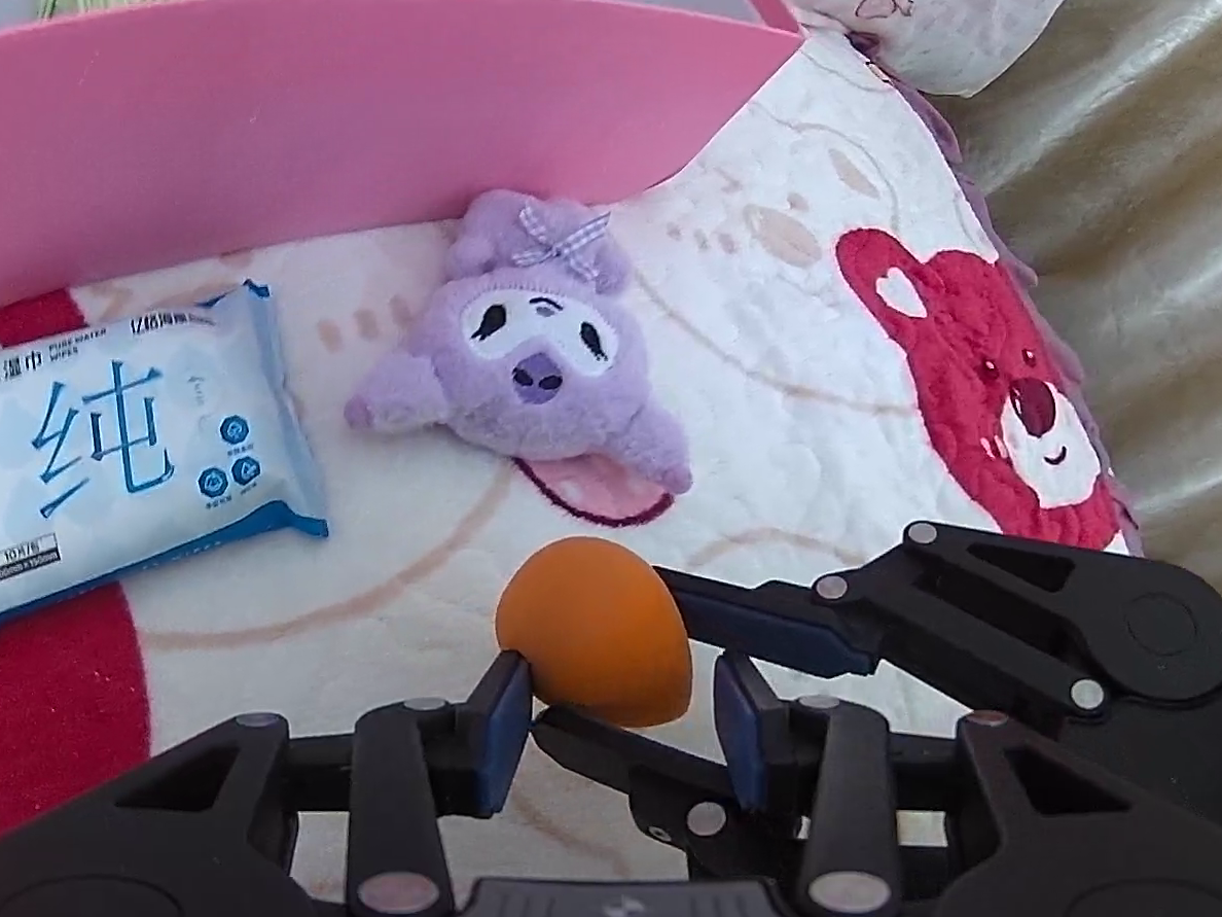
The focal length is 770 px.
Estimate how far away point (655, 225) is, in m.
0.32
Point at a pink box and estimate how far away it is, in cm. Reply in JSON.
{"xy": [340, 95], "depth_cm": 17.9}
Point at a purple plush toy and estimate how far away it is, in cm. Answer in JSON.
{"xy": [523, 355], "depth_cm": 22.9}
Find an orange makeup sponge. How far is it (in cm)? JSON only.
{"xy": [598, 629], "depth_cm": 15.5}
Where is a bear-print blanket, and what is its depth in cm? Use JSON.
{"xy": [860, 374], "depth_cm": 34.6}
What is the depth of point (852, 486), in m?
0.32
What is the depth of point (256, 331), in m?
0.21
